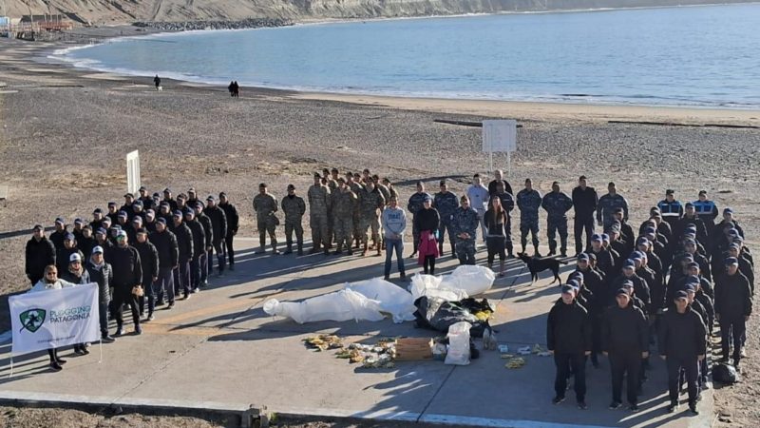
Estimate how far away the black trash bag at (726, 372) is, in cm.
1206.2
